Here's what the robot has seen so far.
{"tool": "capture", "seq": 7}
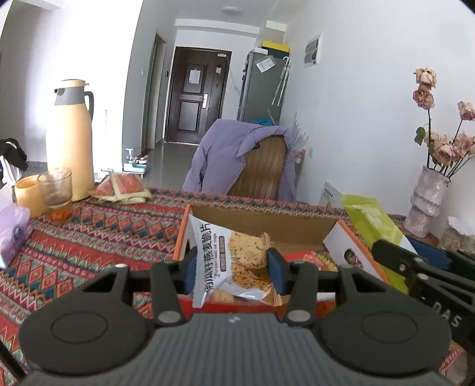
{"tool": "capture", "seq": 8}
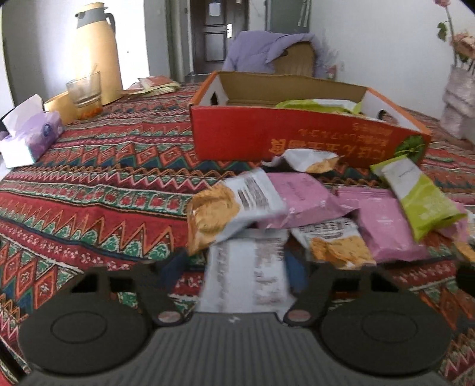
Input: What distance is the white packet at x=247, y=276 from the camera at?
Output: 14.1 centimeters
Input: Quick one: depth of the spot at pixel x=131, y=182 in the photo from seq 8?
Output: 23.6 centimeters
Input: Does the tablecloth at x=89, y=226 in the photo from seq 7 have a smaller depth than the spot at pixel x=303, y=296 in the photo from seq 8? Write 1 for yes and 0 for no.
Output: 0
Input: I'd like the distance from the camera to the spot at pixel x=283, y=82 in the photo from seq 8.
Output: 39.7 centimeters
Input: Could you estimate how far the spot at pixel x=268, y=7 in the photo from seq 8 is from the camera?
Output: 205.4 centimeters
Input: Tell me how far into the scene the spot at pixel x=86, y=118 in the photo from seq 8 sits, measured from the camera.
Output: 41.2 centimeters
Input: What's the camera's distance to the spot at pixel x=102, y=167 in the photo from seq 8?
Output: 26.3 centimeters
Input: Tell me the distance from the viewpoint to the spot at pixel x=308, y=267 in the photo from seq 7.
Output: 9.6 centimeters
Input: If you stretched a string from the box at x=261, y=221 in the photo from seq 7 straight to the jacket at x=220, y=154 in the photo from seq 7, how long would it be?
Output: 76.8 centimeters
